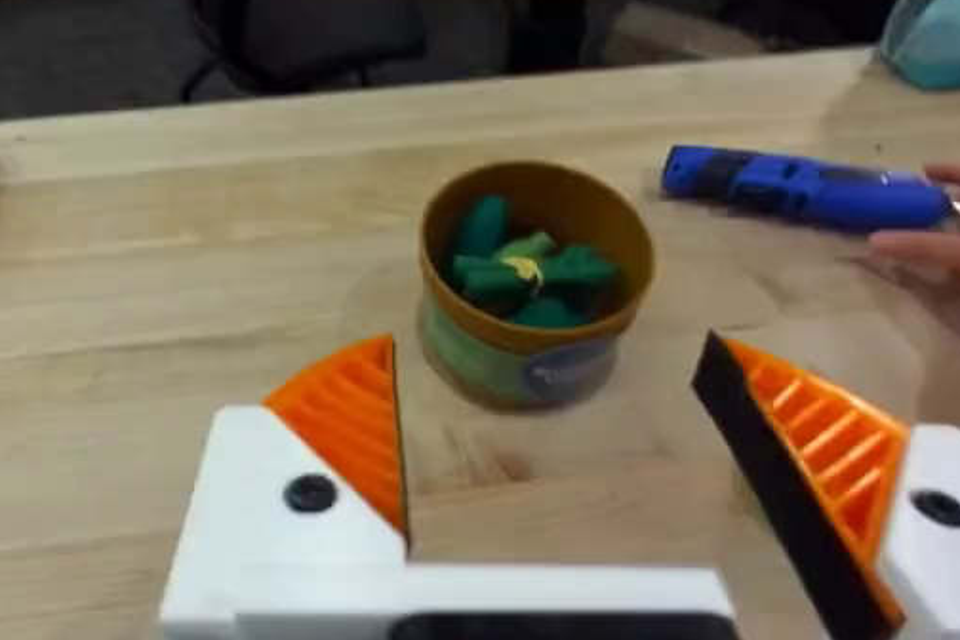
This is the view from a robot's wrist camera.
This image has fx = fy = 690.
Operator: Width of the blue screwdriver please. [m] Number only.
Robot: 0.051
